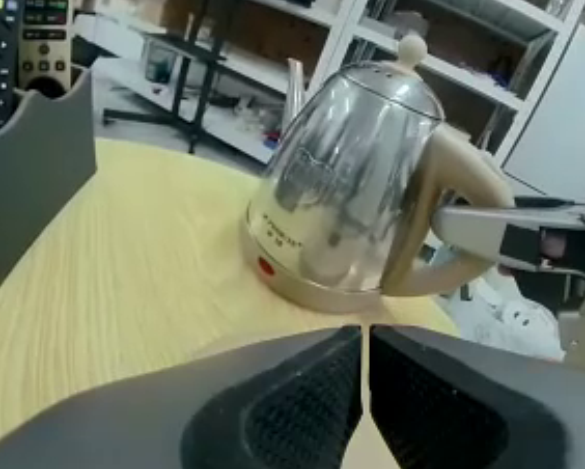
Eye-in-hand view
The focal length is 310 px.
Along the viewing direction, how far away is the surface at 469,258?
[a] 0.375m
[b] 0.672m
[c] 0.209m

[c]

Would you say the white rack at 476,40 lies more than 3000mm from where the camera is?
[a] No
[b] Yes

[a]

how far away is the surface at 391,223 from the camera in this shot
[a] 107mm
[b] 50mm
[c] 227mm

[c]

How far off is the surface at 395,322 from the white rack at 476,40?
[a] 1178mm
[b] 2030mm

[b]

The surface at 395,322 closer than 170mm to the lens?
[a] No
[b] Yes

[a]

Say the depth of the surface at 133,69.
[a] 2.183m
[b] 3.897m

[a]

